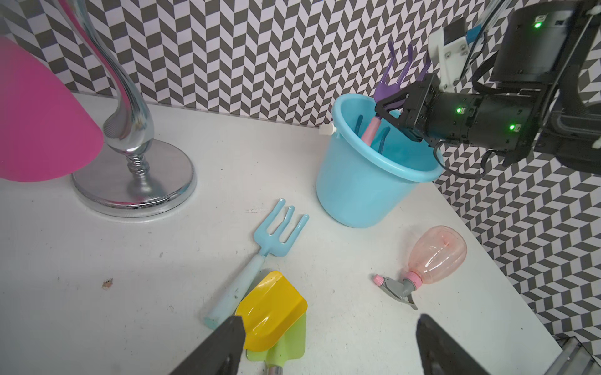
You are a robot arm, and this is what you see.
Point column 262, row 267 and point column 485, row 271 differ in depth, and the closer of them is point column 262, row 267.
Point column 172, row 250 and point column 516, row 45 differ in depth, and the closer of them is point column 516, row 45.
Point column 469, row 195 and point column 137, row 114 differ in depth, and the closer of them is point column 137, row 114.
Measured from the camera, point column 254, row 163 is 463 mm away.
